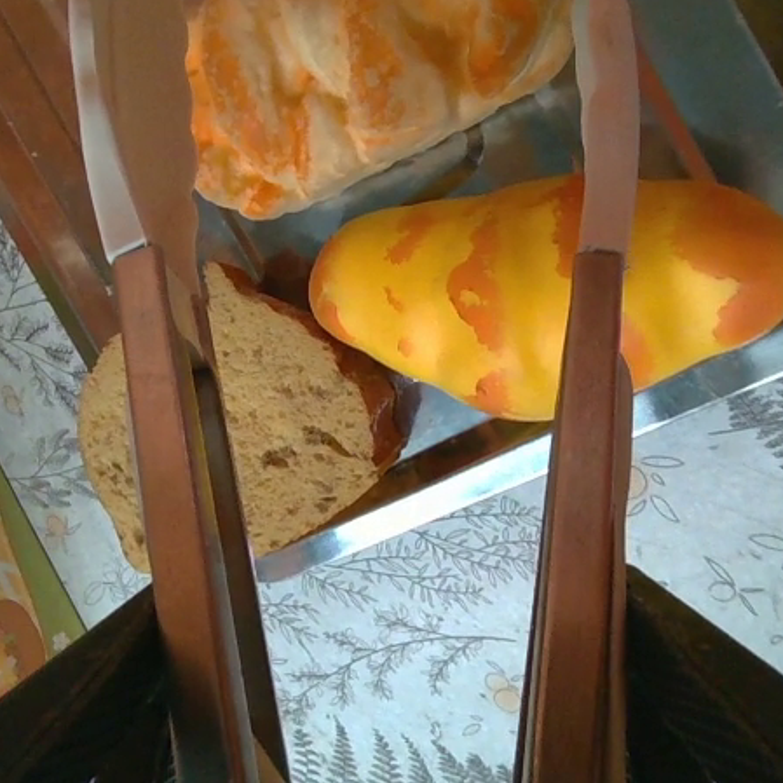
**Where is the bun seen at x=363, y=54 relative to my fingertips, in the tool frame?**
left by 0.7 centimeters, then up by 6.7 centimeters, then forward by 9.5 centimeters

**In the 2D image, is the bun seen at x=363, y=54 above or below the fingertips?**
above

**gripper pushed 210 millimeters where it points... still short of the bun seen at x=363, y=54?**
no

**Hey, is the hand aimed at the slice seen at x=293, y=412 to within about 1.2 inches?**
no

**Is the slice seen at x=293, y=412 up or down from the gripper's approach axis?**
down

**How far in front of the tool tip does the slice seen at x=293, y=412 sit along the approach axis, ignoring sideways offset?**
11.2 centimeters

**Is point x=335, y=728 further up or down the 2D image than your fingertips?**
down

